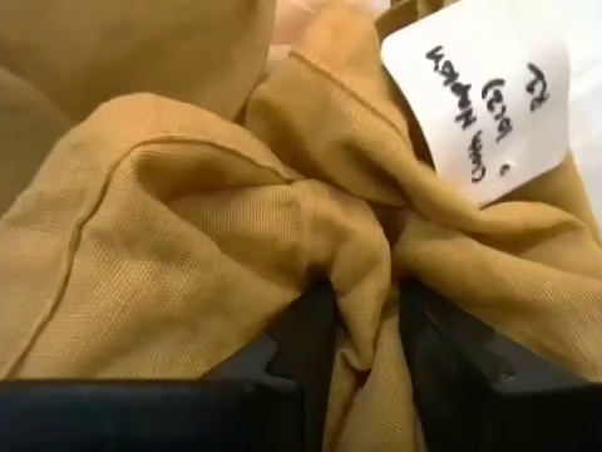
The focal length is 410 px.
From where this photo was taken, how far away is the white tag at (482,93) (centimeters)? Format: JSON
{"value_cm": 9.1}

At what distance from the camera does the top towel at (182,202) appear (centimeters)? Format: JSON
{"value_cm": 9.5}

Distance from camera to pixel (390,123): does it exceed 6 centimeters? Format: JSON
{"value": true}

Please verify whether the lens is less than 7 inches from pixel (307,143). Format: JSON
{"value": true}

